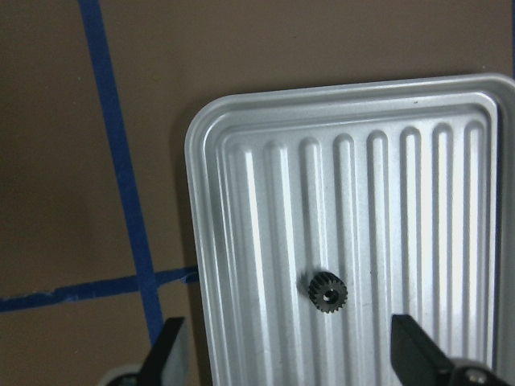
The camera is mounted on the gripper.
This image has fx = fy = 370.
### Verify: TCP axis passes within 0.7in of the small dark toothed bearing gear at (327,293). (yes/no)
no

